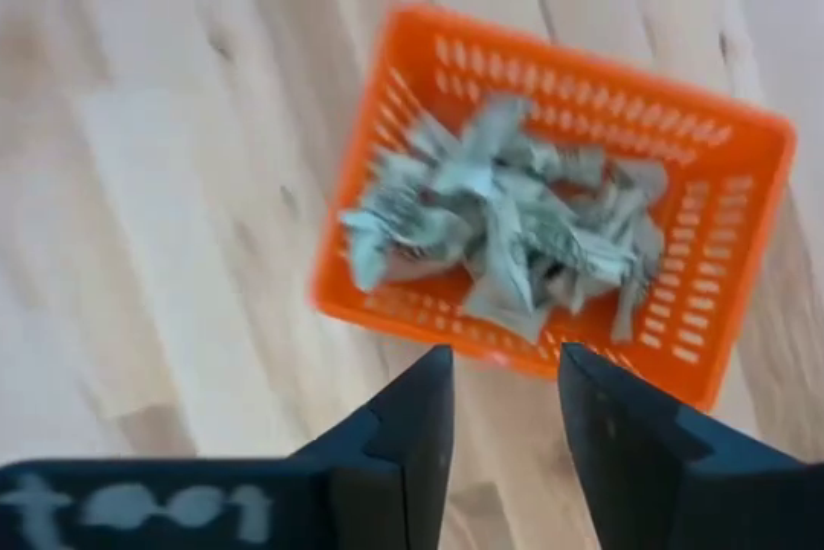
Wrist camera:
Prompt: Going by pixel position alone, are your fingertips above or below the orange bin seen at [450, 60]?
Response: In the 2D image, the fingertips are below the orange bin seen at [450, 60].

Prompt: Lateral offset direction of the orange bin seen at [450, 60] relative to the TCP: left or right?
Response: Going by the photo, left.

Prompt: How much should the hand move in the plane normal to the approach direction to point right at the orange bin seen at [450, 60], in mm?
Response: Go 16 mm to the left and 70 mm up.

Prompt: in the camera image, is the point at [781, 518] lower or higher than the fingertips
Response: The point at [781, 518] is lower in the camera image.

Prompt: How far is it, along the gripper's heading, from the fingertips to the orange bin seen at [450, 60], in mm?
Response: Estimated 114 mm.

